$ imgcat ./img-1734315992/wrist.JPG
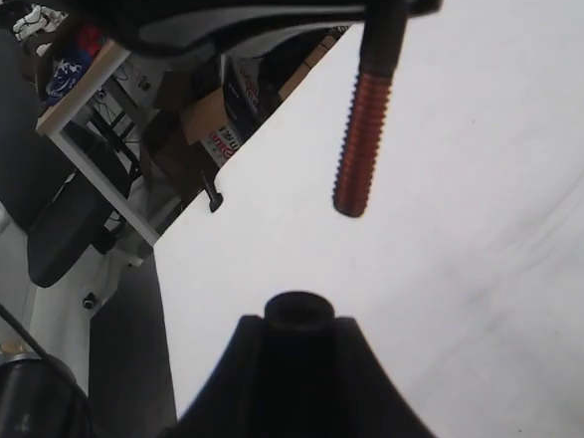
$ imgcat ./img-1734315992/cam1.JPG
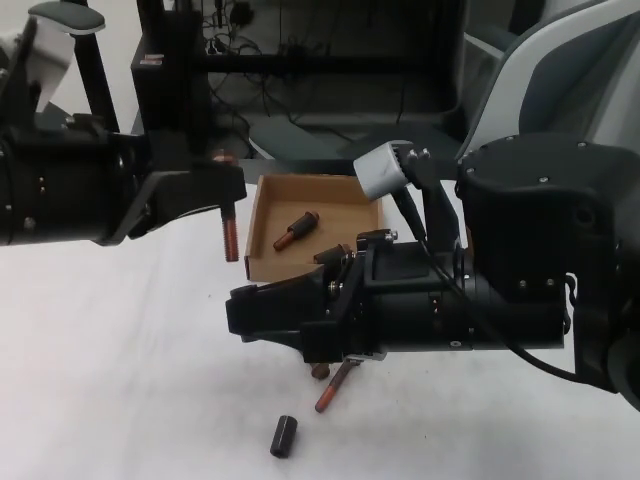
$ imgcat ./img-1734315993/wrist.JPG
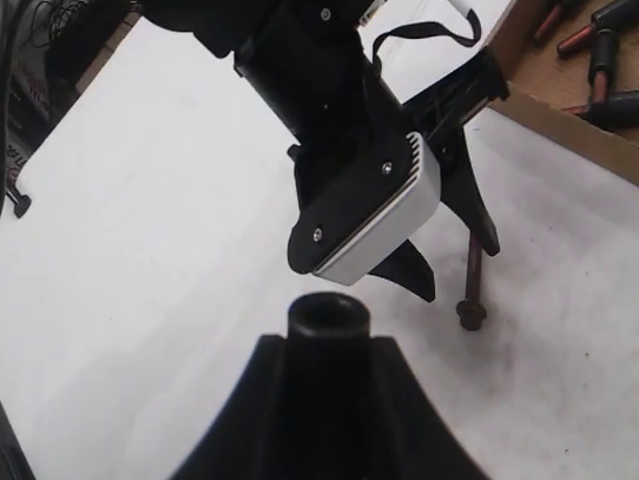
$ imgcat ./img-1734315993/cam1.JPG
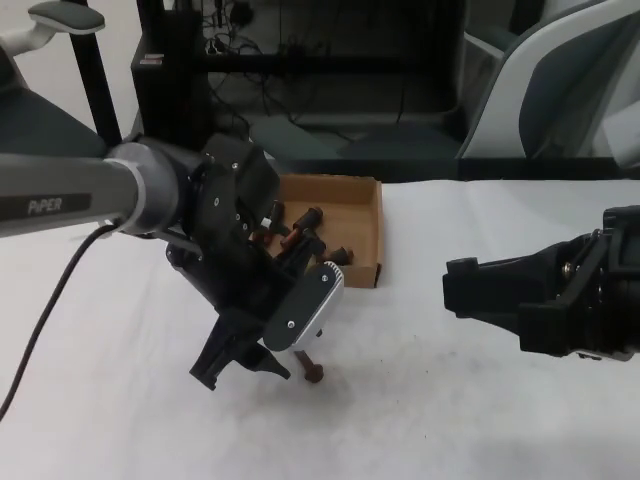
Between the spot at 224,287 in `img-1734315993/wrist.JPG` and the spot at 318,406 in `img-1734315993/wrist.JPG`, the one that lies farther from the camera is the spot at 224,287 in `img-1734315993/wrist.JPG`.
